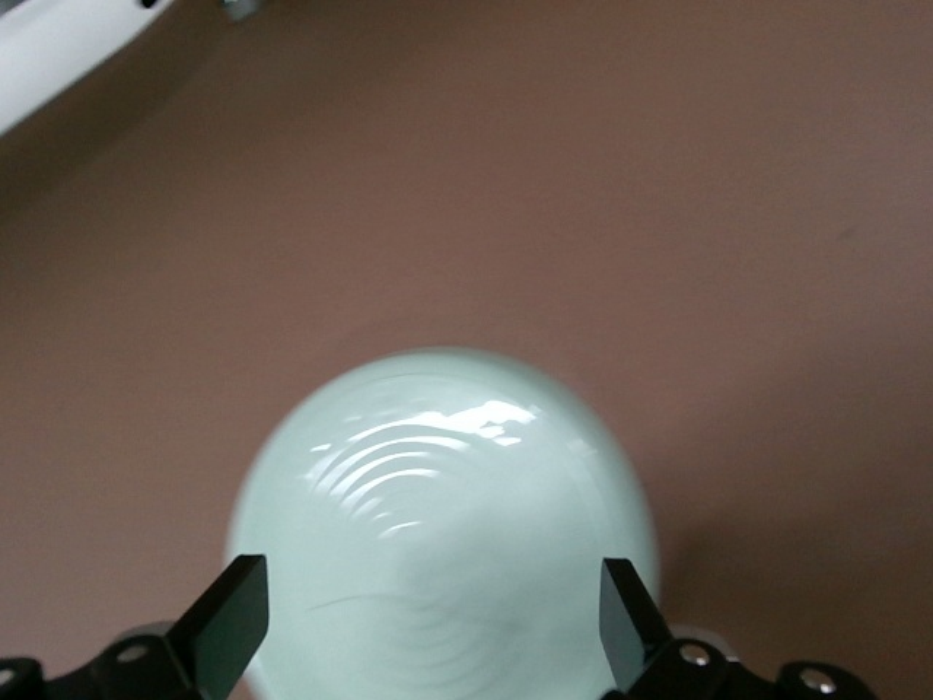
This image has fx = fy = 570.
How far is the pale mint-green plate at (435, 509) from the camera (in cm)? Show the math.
Physical span ≈ 17.8 cm
Opposite edges: (232, 525), (650, 525)
Apparent span = 650 - 232 = 418 px
Distance = focal length × physical span / apparent span = 570 × 17.8 / 418 = 24.3 cm
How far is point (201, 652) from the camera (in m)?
0.116
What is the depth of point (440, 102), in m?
0.276
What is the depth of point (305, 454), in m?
0.244
